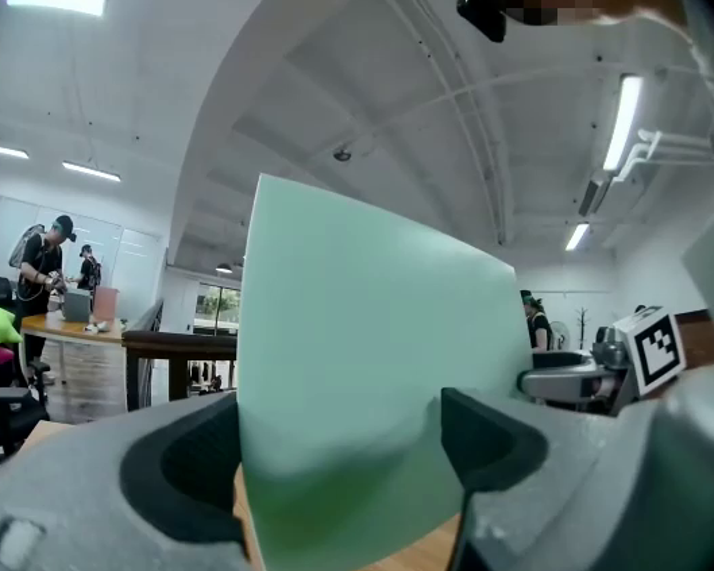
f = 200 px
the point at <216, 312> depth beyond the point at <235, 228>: 4.4 ft
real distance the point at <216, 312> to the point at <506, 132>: 28.0 ft
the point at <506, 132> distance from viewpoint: 6.0 ft
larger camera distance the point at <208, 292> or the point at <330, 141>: the point at <208, 292>
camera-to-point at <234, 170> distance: 10.5 ft
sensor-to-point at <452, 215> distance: 14.0 ft
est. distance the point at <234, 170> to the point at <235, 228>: 6.9 ft
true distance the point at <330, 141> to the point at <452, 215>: 9.9 ft
